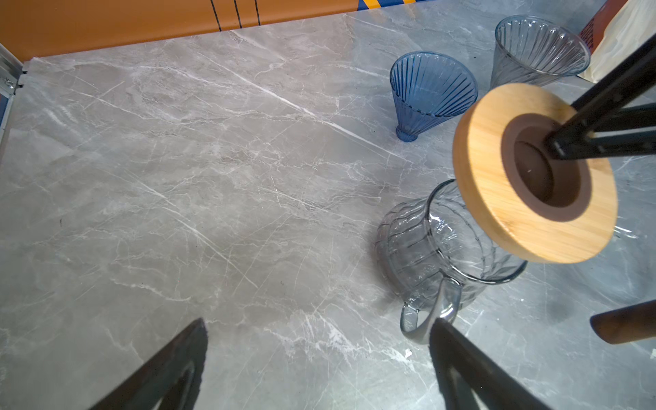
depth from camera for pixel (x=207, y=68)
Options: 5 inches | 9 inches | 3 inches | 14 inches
14 inches

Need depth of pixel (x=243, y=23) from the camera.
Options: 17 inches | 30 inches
17 inches

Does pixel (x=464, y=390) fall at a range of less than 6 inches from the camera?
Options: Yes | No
Yes

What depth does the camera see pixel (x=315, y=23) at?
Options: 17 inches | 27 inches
17 inches

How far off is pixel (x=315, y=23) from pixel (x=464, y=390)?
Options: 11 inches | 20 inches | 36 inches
20 inches

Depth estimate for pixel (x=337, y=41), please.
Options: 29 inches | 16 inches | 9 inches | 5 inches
16 inches

